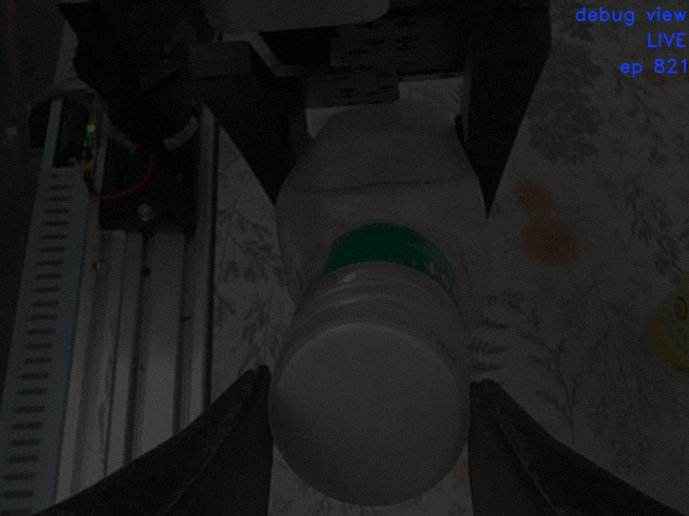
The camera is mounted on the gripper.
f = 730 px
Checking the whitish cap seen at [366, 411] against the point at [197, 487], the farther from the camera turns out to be the whitish cap seen at [366, 411].
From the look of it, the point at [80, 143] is 589 millimetres from the camera.
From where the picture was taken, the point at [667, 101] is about 638 millimetres away.
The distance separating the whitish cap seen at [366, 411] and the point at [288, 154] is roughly 133 millimetres.
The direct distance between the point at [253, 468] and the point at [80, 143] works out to 522 millimetres.
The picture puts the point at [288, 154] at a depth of 252 millimetres.
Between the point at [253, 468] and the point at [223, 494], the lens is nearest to the point at [223, 494].
